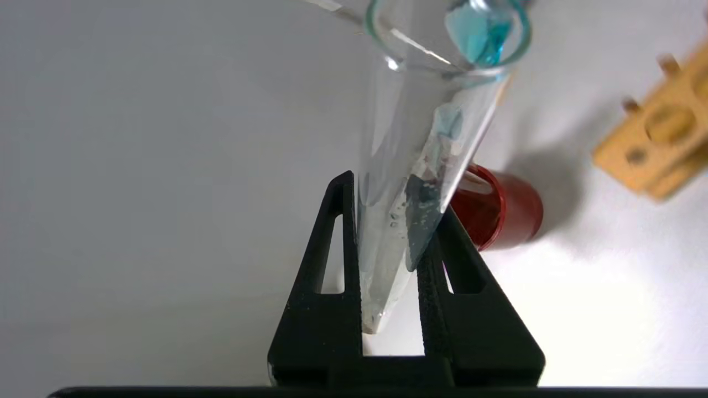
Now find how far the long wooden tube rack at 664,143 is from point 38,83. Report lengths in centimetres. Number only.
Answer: 40.9
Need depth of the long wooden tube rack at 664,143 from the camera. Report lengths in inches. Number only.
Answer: 8.4
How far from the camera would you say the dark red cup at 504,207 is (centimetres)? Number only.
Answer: 29.1
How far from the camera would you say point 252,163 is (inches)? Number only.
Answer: 14.7
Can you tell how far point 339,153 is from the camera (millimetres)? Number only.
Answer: 419
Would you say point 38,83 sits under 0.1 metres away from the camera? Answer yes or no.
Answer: No
